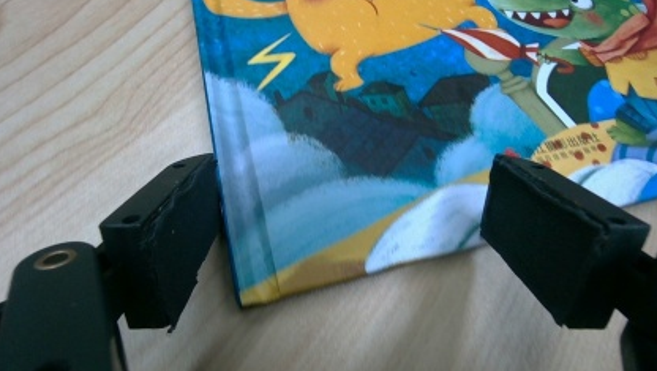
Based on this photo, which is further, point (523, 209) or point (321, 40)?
point (321, 40)

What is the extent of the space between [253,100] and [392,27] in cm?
6.3

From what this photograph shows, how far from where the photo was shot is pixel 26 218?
9.7 centimetres

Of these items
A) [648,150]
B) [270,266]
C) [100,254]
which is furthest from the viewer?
[648,150]

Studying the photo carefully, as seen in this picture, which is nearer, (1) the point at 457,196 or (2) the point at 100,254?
(2) the point at 100,254

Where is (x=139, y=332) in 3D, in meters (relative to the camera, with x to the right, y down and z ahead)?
(-0.049, 0.038, 0.088)

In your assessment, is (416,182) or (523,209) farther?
(416,182)

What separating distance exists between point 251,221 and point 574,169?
0.340ft

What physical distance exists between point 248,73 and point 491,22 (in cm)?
10.1

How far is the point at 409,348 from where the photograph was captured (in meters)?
0.093

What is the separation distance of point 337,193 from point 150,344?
63mm

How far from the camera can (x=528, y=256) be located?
0.255 ft

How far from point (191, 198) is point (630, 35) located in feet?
0.612

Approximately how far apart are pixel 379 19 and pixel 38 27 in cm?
12.9

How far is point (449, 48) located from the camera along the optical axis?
0.130 m

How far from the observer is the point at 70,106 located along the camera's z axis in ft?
0.376

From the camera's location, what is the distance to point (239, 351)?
0.089m

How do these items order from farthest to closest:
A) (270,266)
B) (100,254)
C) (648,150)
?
(648,150)
(270,266)
(100,254)

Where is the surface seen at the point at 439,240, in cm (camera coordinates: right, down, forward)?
(3.2, 1.6, 10.0)

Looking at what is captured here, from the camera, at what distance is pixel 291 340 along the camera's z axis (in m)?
0.091

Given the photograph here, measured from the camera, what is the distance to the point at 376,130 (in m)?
0.109

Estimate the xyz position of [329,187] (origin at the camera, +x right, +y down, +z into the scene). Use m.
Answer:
(0.000, 0.000, 0.100)

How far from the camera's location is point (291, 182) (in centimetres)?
10.0
